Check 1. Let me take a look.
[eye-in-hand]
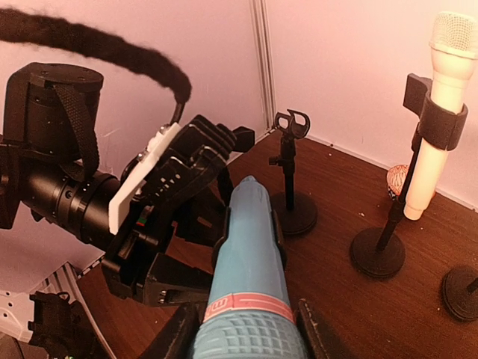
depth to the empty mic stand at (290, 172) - 43.7 cm
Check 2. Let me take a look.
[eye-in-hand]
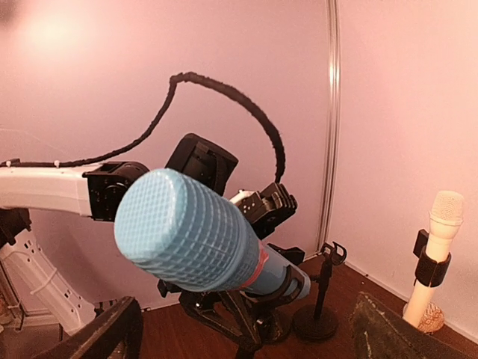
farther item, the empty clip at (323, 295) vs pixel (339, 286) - Pixel (339, 286)
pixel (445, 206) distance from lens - 23.7 cm
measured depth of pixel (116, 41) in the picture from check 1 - 39.6 cm
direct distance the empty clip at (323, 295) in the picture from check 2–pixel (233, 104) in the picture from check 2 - 50.3 cm
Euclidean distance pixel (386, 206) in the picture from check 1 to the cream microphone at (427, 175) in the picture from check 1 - 30.5 cm
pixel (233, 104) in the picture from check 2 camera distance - 62.2 cm
